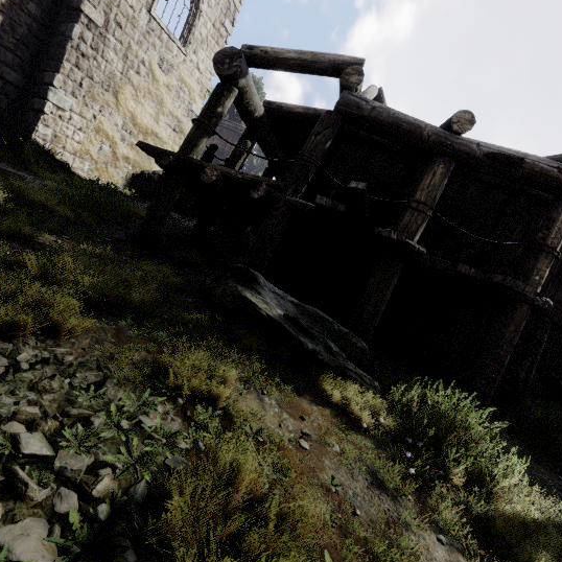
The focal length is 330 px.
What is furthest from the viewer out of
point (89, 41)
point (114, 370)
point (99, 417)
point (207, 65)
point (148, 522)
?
point (207, 65)

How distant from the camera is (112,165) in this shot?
1260cm

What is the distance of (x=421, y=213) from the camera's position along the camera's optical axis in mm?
5946

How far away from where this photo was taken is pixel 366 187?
5.24 metres

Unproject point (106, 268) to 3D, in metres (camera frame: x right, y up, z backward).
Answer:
(-2.29, 0.17, -4.45)

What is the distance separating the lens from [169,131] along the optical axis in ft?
47.1

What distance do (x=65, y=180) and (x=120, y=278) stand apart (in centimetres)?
706

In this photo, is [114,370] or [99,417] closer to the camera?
[99,417]

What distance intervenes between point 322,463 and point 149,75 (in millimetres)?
14549

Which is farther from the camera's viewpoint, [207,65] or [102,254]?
[207,65]

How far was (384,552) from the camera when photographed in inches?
95.8

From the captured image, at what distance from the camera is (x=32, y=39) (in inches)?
404

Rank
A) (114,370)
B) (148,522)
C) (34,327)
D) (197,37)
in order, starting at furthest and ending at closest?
(197,37)
(114,370)
(34,327)
(148,522)

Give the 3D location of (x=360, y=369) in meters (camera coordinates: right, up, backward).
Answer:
(1.32, -1.43, -5.50)

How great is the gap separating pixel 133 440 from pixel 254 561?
1.04m

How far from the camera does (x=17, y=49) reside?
395 inches

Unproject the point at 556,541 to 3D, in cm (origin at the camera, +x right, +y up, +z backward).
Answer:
(269, -253, -329)

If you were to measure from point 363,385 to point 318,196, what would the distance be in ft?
9.74

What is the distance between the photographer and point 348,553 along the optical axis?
87.8 inches

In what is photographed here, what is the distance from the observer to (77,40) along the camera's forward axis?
10172 mm

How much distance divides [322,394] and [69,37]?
1257cm

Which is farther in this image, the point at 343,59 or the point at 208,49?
the point at 208,49

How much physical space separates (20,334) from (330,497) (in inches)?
108
